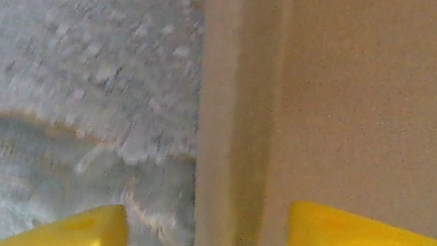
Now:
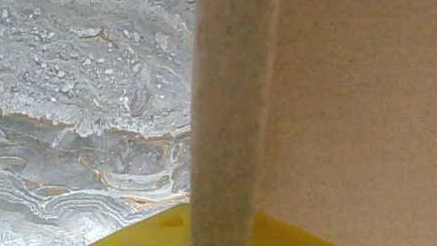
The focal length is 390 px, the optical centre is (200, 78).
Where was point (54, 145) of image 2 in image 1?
[79, 170]
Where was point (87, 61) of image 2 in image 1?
[141, 29]
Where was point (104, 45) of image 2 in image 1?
[175, 1]
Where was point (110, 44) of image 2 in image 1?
[186, 0]
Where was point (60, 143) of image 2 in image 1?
[90, 168]
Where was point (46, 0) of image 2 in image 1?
out of view
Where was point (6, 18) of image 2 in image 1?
out of view
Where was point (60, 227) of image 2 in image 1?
out of view
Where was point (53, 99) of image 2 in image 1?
[78, 92]
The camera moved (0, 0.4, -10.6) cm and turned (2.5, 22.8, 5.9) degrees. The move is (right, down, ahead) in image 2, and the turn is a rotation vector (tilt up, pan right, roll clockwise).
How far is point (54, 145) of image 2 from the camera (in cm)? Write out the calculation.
Same point in image 1: (79, 170)
Lens distortion: small
Without the rotation = (79, 170) rotated by (-2.5, -22.8, -5.9) degrees = (-116, 238)
Disparity in x = -116 - 54 = -170 px
Pixels from centre = -116 - 200 = -316 px
Depth = (focal length * move right - pixels from centre * move ahead) / disparity = (390 * 0 - (-316) * (-10.6)) / (-170) = (0 - 3349.6) / (-170) = -3349.6 / (-170) = 19.7 cm
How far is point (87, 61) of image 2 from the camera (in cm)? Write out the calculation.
Same point in image 1: (141, 29)
Lens distortion: small
Without the rotation = (141, 29) rotated by (-2.5, -22.8, -5.9) degrees = (-42, 56)
Disparity in x = -42 - 87 = -129 px
Pixels from centre = -42 - 200 = -242 px
Depth = (focal length * move right - pixels from centre * move ahead) / disparity = (390 * 0 - (-242) * (-10.6)) / (-129) = (0 - 2565.2) / (-129) = -2565.2 / (-129) = 19.9 cm
